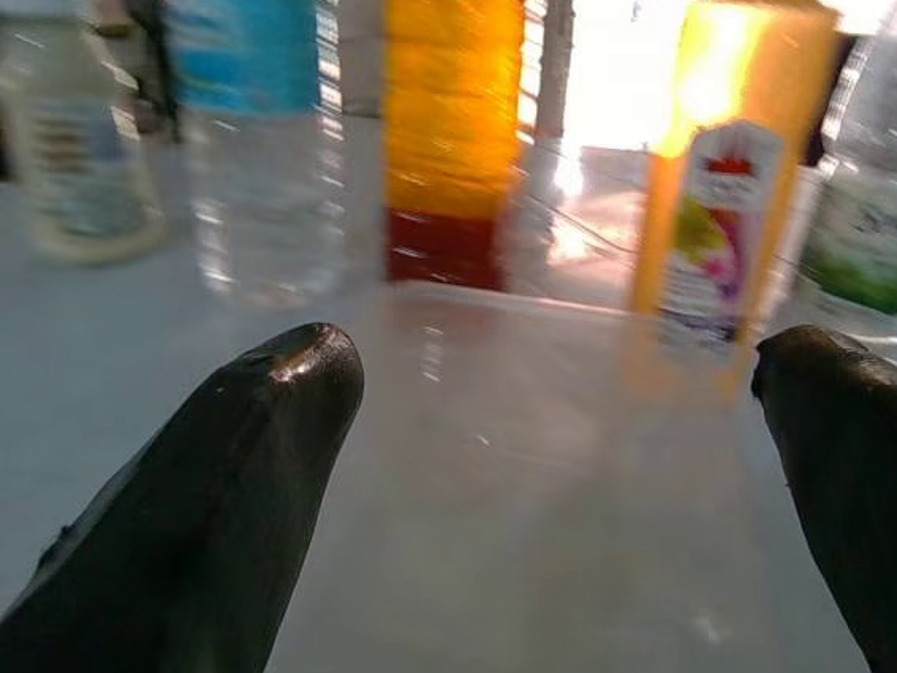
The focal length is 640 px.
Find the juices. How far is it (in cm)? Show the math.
Location: (453, 114)
Edges: (383, 115), (518, 115)
Span in pixels = 518 - 383 = 135 px
True span ≈ 5.9 cm
Depth = focal length * true span / span in pixels = 640 * 5.9 / 135 = 28.0 cm
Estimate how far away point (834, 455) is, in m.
0.078
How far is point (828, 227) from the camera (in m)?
0.263
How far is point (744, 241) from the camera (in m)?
0.232
